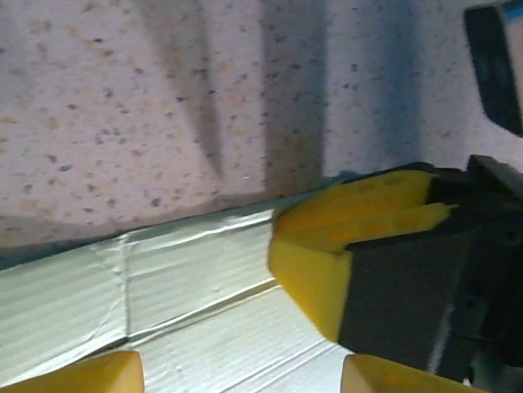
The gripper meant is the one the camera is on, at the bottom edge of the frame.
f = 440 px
- 9 centimetres forward along the gripper axis — would that still leave it short of the ribbed card at (x=180, y=319)? (Y/N)
- N
- is it lined up with the ribbed card at (x=180, y=319) within 2.3 centimetres or not
(Y/N)
- N
